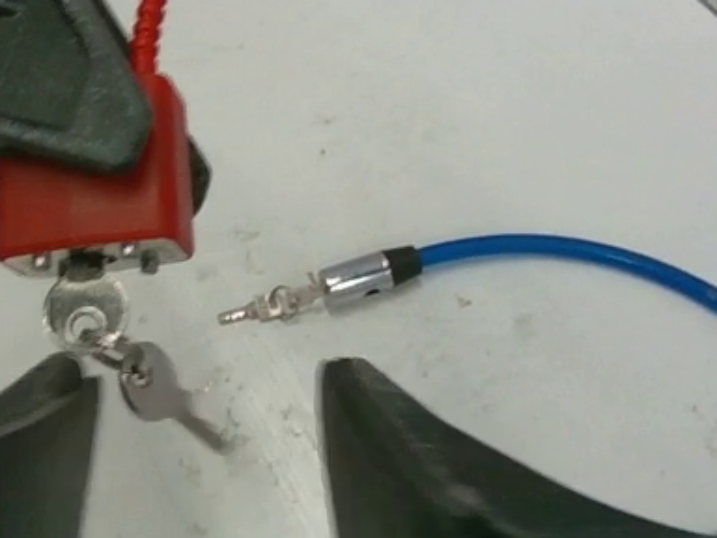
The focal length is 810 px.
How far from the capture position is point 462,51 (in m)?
0.606

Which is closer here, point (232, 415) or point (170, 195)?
point (170, 195)

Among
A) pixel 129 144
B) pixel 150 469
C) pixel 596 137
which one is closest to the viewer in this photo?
pixel 129 144

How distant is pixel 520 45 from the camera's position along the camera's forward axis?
1.998 feet

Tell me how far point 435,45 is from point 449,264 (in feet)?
0.589

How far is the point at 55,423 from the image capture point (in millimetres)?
111

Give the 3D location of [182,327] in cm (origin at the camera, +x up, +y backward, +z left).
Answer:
(-3.7, -49.8, 11.1)

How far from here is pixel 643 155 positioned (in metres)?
0.567

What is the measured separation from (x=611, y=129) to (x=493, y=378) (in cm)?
19.9

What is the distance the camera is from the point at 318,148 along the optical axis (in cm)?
56.3

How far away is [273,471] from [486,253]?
0.619 ft

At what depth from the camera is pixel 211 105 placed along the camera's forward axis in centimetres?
57.8

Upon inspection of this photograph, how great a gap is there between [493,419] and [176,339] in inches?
7.62

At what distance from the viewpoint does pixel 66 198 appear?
133 millimetres

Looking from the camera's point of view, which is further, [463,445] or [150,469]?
[150,469]

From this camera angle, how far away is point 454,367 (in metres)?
0.494

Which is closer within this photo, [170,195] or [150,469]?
[170,195]

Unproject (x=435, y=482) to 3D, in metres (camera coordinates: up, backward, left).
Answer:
(-0.023, -0.088, -0.008)

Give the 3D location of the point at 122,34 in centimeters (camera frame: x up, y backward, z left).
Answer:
(4.2, -14.1, 4.2)

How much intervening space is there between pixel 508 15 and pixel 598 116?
0.347ft

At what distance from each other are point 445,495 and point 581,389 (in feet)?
1.396

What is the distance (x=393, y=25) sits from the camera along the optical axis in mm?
616

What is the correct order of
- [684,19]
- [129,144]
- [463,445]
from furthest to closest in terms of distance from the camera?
[684,19], [129,144], [463,445]
